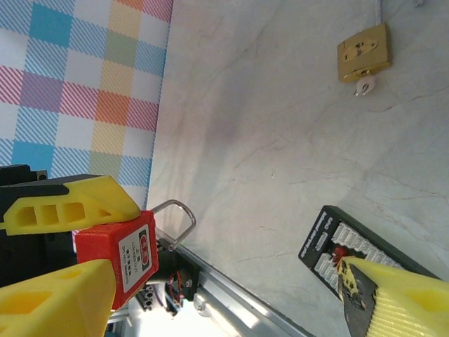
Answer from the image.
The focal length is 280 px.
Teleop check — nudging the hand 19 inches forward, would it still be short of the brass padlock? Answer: No
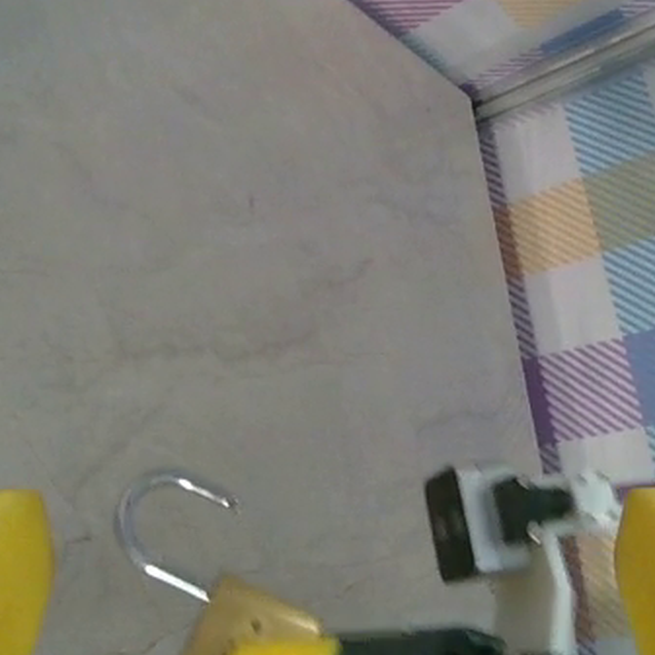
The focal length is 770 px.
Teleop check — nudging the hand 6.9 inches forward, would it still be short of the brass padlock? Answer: No
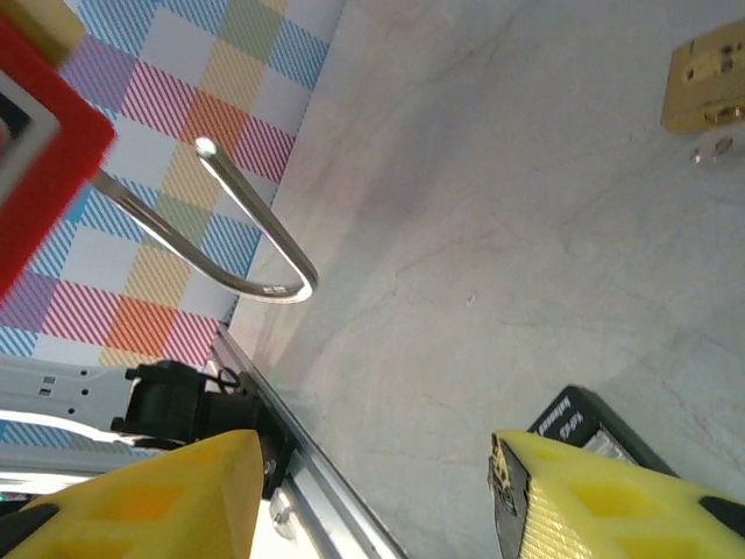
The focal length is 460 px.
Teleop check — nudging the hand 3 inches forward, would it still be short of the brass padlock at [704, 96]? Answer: Yes
